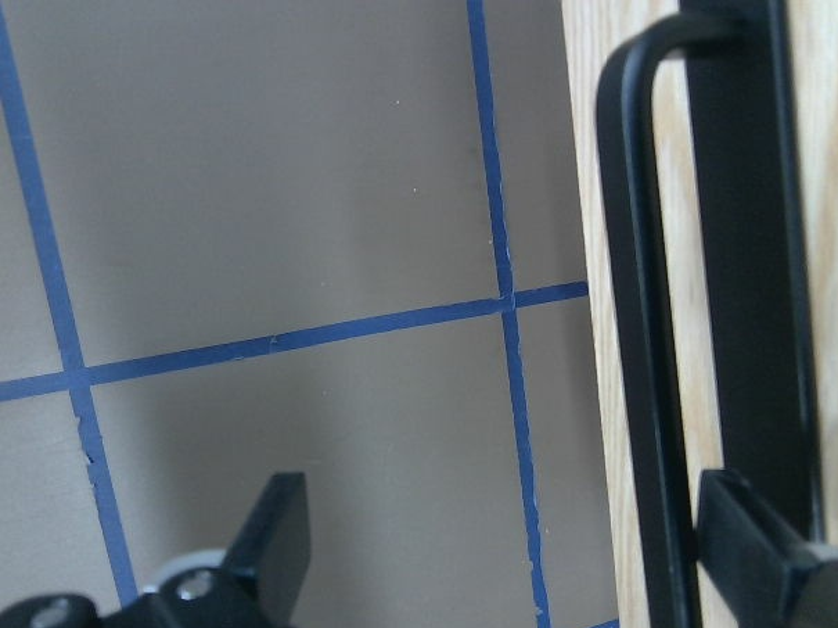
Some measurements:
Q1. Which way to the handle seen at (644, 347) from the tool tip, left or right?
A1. right

